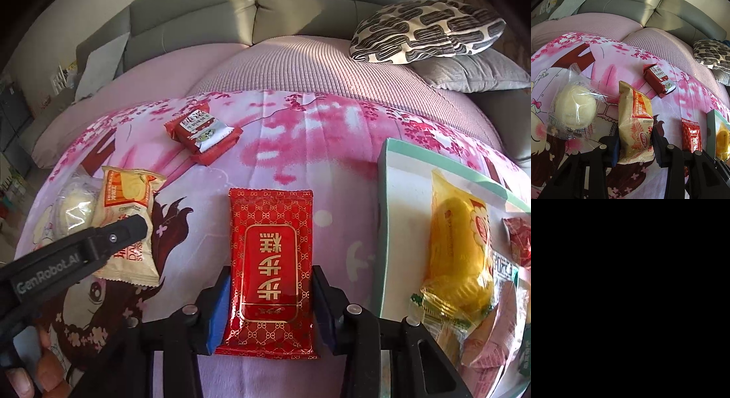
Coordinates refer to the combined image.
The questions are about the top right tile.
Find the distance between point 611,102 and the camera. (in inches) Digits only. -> 5.7
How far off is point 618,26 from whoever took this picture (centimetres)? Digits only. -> 39.0
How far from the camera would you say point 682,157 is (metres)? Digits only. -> 0.056
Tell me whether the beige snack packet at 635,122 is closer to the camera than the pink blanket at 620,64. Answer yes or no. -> Yes
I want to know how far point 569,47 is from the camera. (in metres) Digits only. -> 0.176
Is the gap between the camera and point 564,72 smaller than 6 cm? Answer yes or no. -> No
